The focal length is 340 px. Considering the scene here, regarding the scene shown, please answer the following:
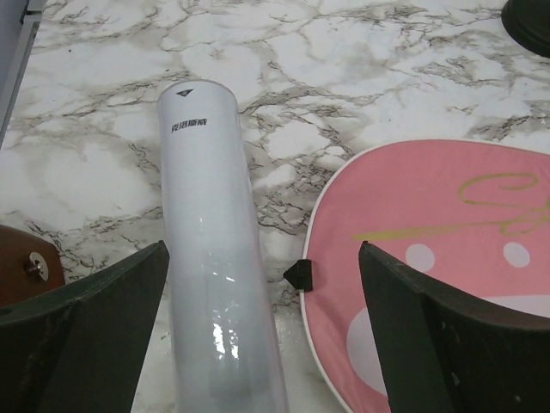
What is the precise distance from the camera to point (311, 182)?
294mm

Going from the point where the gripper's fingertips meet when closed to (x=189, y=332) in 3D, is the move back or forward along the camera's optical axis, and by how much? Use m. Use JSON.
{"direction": "forward", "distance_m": 0.043}

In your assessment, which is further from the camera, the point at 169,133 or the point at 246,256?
the point at 169,133

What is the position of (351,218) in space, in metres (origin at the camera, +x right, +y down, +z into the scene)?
(0.055, 0.006, 0.250)

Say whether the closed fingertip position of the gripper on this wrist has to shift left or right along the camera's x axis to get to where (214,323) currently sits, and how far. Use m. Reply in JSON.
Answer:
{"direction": "left", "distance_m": 0.030}

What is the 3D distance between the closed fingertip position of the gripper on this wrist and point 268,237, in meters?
0.124

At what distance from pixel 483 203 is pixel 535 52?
9.39 inches

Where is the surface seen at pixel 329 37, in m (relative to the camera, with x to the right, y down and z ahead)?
(0.057, -0.190, 0.368)

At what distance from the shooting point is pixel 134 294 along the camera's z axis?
0.116 m

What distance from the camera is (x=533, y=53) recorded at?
1.209 feet

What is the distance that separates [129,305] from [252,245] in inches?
4.62

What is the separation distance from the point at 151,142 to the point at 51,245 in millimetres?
118

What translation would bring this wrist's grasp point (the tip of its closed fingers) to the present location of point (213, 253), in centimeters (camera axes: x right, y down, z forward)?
(-3.3, 0.8, 6.1)

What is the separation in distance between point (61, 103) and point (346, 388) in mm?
348

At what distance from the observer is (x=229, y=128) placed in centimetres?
24.7

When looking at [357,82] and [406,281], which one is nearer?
[406,281]

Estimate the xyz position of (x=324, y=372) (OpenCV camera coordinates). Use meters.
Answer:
(0.030, 0.103, 0.212)

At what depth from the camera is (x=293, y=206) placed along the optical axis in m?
0.284

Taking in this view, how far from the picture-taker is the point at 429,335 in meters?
0.082

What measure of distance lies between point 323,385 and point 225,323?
9.1 cm

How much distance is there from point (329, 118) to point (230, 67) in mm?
116

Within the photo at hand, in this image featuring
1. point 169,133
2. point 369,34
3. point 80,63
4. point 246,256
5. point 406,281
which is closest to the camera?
point 406,281

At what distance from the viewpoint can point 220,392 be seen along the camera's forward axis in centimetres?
17.8

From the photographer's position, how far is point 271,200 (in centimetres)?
28.6

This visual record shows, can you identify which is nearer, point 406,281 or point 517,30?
point 406,281

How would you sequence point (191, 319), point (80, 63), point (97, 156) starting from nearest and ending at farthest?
point (191, 319)
point (97, 156)
point (80, 63)

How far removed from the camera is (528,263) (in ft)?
0.781
